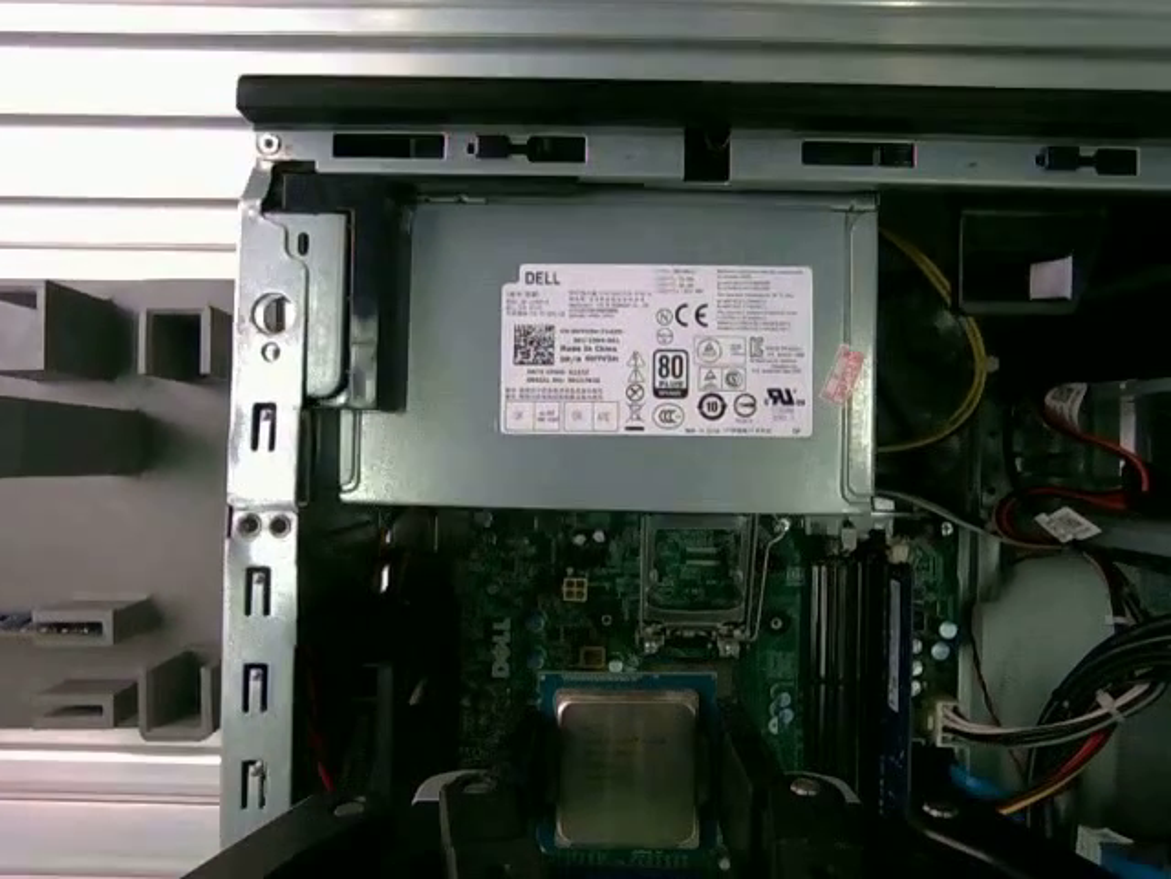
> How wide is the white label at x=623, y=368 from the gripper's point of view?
0.042 m
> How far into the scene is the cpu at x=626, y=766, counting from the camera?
0.146 m
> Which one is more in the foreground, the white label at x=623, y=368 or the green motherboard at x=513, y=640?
the white label
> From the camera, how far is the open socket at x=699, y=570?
0.320 m
